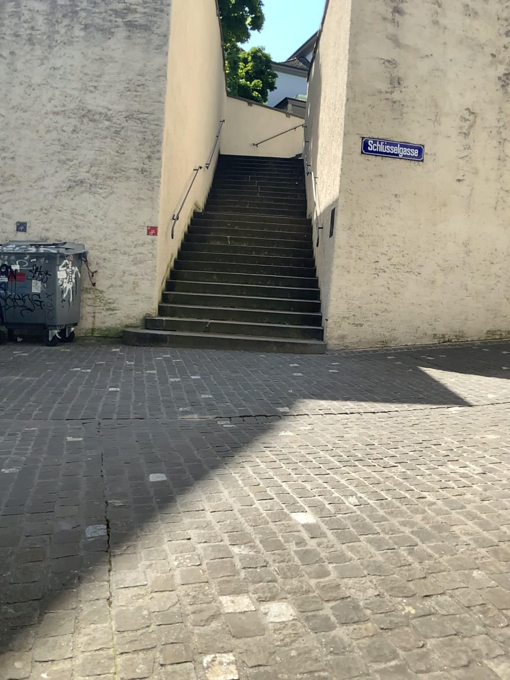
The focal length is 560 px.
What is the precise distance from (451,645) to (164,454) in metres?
1.93

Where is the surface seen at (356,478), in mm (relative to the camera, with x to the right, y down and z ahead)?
(513, 720, 2898)

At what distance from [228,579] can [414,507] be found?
1048mm

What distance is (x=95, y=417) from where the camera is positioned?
4.01 m

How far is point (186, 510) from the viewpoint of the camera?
2402 mm

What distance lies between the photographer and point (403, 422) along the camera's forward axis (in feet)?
13.5

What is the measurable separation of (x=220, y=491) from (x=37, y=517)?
805mm

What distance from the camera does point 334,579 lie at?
6.27ft

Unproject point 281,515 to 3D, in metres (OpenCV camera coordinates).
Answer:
(0.11, 0.75, 2.40)

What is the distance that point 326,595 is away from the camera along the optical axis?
71.5 inches

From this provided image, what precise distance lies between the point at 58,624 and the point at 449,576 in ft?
4.23

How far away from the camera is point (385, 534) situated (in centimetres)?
226

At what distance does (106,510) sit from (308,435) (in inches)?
65.7

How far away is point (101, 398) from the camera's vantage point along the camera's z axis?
4.61m

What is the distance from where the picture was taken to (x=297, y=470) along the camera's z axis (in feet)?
9.84

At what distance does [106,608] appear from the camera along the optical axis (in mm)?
1674

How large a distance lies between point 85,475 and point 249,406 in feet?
6.39

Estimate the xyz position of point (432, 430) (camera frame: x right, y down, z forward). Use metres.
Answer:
(1.21, 0.63, 3.87)
